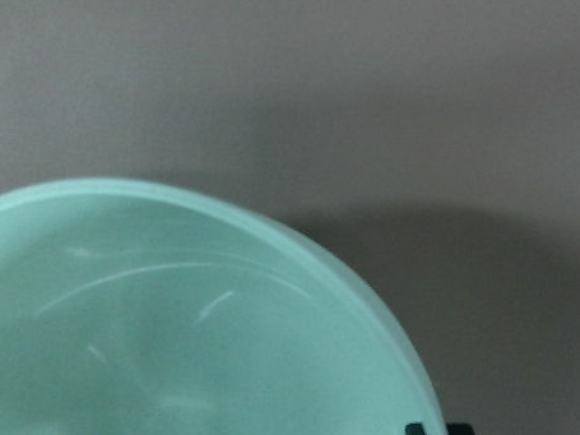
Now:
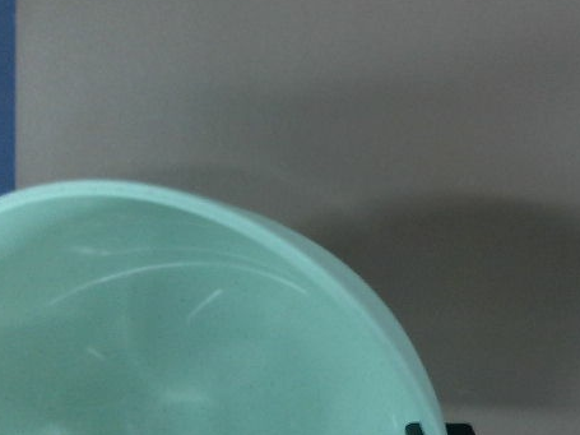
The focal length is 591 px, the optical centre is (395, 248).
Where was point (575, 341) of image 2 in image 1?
[571, 272]
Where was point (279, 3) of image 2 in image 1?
out of view
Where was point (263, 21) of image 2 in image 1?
out of view
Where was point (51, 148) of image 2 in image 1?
out of view
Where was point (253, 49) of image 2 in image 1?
out of view
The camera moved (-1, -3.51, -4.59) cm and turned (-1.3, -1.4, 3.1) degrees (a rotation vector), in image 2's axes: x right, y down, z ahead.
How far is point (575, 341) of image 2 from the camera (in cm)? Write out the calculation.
Match in image 1: (571, 272)
Lens distortion: small
With the camera's turn undone = (571, 272) rotated by (1.3, 1.4, -3.1) degrees = (587, 249)
Shift in y = 249 - 341 = -92 px
Pixels from centre = 249 - 248 = 1 px
Depth = (focal length * move down - pixels from centre * move ahead) / shift = (591 * (-3.51) - 1 * (-4.59)) / (-92) = (-2074.41 - (-4.59)) / (-92) = -2069.82 / (-92) = 22.5 cm
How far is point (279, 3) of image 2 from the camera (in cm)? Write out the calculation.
Match in image 1: out of view, so can't triangulate
Estimated depth: about 21.3 cm
